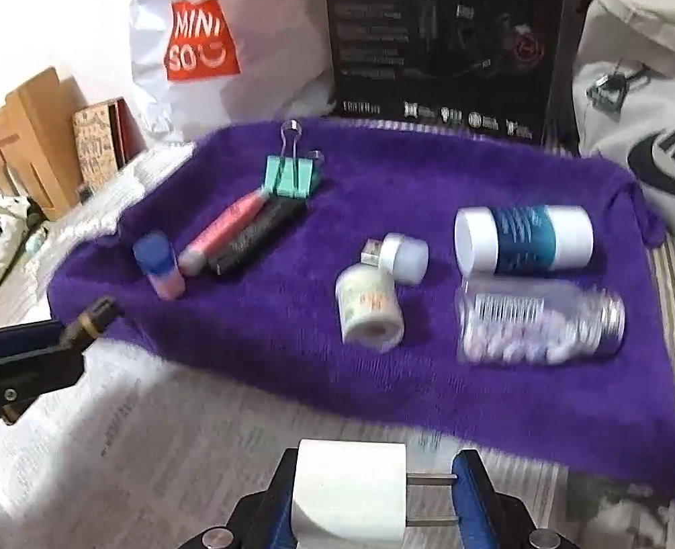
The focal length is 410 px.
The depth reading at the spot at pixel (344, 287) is 20 centimeters.
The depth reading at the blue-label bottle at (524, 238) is 20 centimeters.
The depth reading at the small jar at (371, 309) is 18 centimeters.
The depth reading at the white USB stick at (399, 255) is 21 centimeters.
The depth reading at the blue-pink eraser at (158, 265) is 22 centimeters.
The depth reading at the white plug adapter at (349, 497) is 9 centimeters.
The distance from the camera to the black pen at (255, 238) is 26 centimeters.
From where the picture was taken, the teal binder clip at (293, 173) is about 30 centimeters away.
